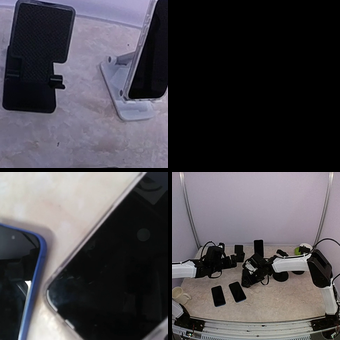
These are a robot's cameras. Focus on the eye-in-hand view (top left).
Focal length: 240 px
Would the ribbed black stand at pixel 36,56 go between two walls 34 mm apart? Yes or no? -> No
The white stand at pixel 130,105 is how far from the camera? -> 358 mm
